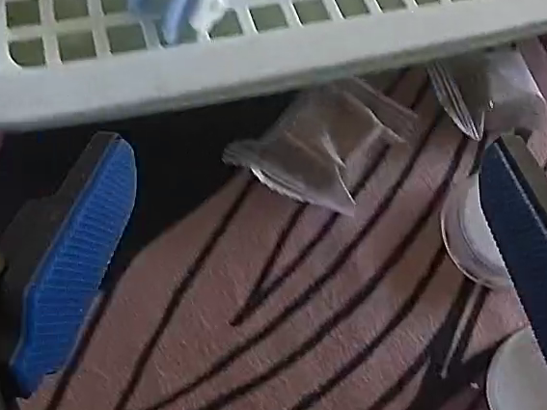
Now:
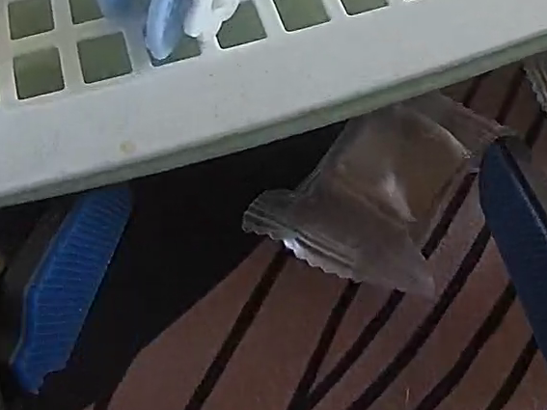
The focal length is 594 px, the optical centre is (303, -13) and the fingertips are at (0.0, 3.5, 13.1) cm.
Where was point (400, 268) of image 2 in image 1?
[334, 199]
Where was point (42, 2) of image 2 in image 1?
out of view
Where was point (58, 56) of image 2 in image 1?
[92, 35]
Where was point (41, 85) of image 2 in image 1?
[78, 54]
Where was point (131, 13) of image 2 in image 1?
[148, 10]
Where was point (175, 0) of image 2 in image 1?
[186, 2]
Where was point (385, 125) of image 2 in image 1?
[324, 101]
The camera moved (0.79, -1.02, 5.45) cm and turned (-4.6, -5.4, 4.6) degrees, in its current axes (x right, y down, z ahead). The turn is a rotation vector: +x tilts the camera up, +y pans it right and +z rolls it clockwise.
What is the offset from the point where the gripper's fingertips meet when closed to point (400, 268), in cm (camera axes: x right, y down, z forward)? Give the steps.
In image 1: (334, 199)
Lens distortion: too large to triangulate
Depth by eye ≈ 10.8 cm
Right of the camera ≈ 1.9 cm
Down from the camera ≈ 5.6 cm
From the fingertips = (right, down, depth) - fingertips = (1.9, 5.6, 10.8) - (0.0, 3.5, 13.1) = (1.9, 2.1, -2.3) cm
Would closing now pinch that exact spot? maybe
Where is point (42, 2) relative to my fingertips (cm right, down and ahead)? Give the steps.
In image 1: out of view, so can't triangulate
Depth by eye ≈ 13.3 cm
Right of the camera ≈ -6.3 cm
Down from the camera ≈ 0.4 cm
From the fingertips = (right, down, depth) - fingertips = (-6.3, 0.4, 13.3) - (0.0, 3.5, 13.1) = (-6.3, -3.1, 0.2) cm
Would closing now pinch that exact spot? no
